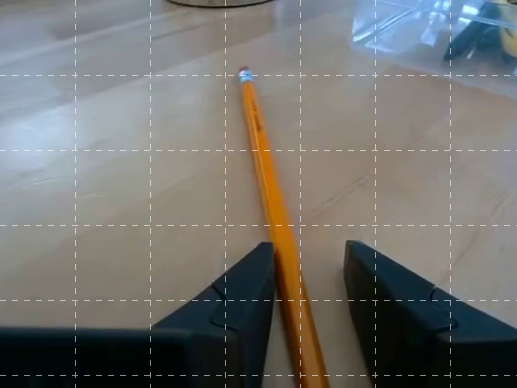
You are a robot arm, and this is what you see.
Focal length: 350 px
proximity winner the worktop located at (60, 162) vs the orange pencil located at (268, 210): The orange pencil.
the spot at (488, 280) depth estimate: 10.3 cm.
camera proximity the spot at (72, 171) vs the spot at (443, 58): The spot at (72, 171).
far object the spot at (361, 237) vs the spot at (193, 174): The spot at (193, 174).
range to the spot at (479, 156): 14.6 cm.
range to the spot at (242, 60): 22.6 cm.
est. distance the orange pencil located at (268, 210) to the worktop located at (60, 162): 9.6 cm.
